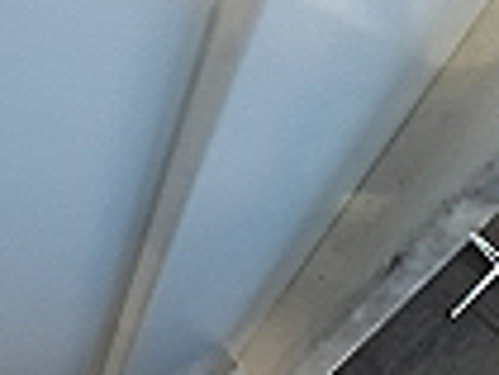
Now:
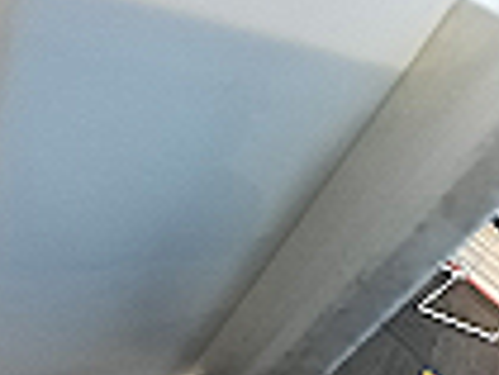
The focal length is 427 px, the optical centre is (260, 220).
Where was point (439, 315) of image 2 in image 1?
out of view
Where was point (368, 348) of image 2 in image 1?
[487, 363]
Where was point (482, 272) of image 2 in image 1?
out of view
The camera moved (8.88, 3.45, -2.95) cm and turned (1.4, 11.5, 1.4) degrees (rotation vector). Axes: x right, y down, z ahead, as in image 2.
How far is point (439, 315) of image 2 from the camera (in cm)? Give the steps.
Same point in image 1: out of view, so can't triangulate
Depth ≈ 217.3 cm
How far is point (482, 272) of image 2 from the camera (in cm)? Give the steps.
Same point in image 1: out of view, so can't triangulate
Depth ≈ 279.1 cm
